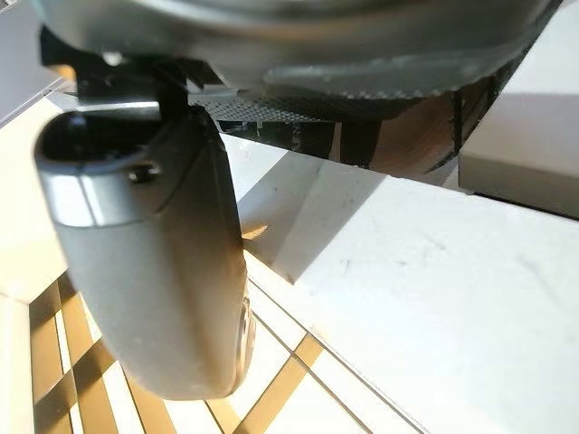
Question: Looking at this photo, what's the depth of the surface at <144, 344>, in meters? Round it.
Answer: Approximately 0.05 m.

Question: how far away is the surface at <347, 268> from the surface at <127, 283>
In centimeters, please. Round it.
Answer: I get 7 cm.

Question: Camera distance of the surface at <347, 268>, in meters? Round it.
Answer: About 0.09 m from the camera.

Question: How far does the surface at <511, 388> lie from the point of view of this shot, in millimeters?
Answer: 73 mm, roughly.

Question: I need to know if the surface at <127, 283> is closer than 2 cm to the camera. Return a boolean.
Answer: False

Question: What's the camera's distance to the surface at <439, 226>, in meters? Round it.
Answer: The surface at <439, 226> sits about 0.09 m away.

